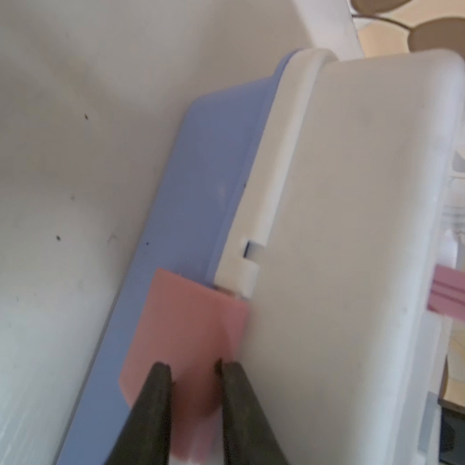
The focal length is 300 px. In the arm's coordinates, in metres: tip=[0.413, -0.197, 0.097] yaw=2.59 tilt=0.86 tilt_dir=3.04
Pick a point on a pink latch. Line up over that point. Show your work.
Pink latch: pixel (188, 328)
Going straight down, the gripper lands at: (143, 349)
Error right in the image ≈ 0.010 m
Error up in the image ≈ 0.009 m
Image right, in the arm's axes = (cos(yaw), sin(yaw)) = (cos(2.59), sin(2.59)) = (-0.852, 0.524)
Image up, in the arm's axes = (-sin(yaw), cos(yaw)) = (-0.524, -0.852)
Move = error right · image right + error up · image up = 0.010 · (-0.852, 0.524) + 0.009 · (-0.524, -0.852) = (-0.013, -0.002) m
New position = tip + move = (0.413, -0.197) + (-0.013, -0.002) = (0.400, -0.199) m
Distance to move = √((-0.013)² + (-0.002)²) = 0.013 m
Lined up already (within 0.02 m)? 0.013 < 0.02, so yes
